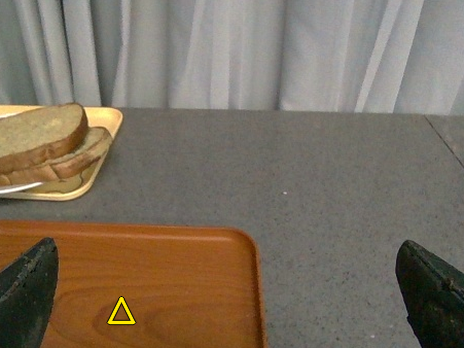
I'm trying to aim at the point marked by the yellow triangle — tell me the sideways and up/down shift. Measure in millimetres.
73 mm left, then 229 mm down
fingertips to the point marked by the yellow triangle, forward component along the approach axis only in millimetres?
172 mm
